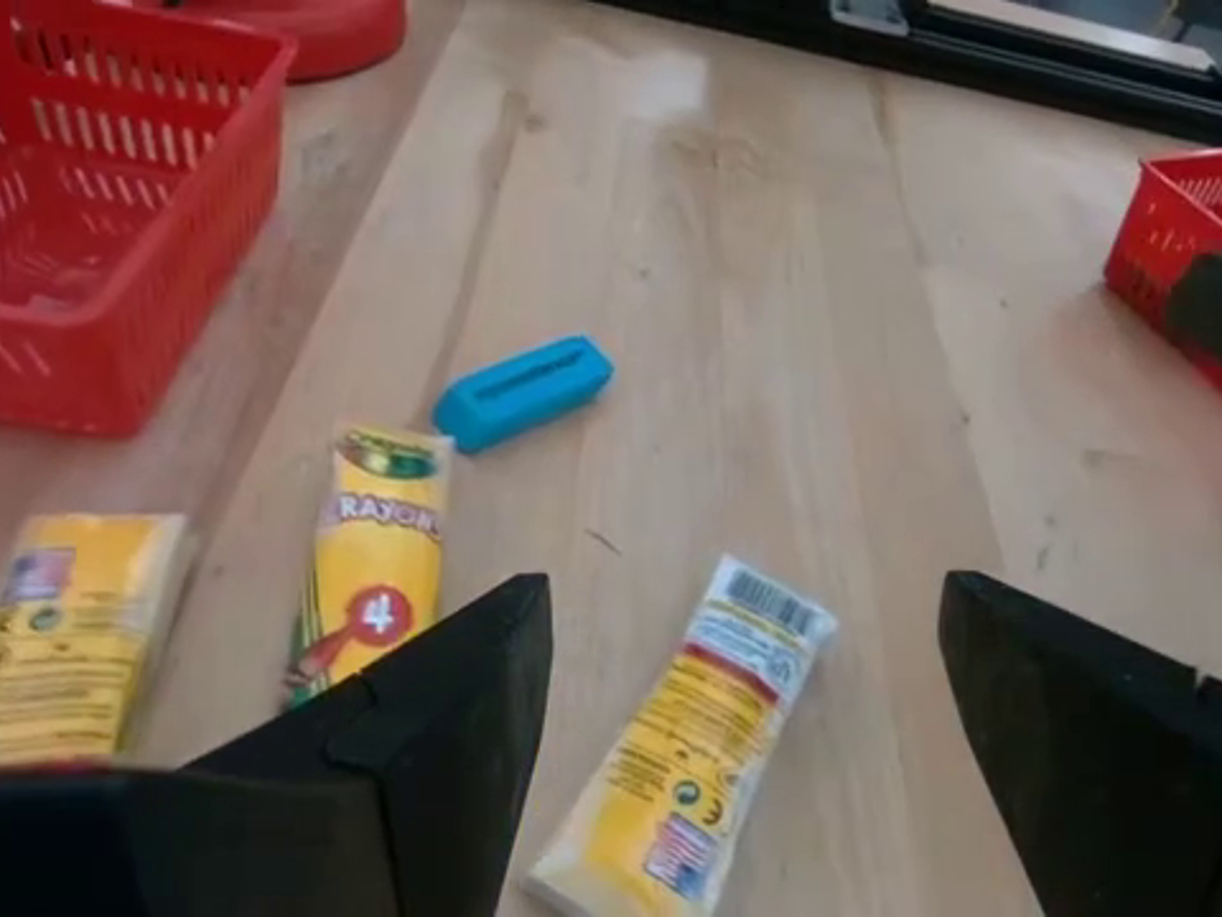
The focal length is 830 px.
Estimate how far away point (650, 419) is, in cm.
27.8
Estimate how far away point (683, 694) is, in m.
0.20
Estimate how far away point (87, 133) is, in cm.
29.4
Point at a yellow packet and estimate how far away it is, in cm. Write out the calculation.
Position in the image: (701, 727)
Endpoints: (628, 721), (752, 797)
Size in the image = sqrt((752 - 628)^2 + (797 - 721)^2) = 145 px
Actual size ≈ 3.3 cm
Distance = focal length * actual size / size in the image = 830 * 3.3 / 145 = 18.9 cm
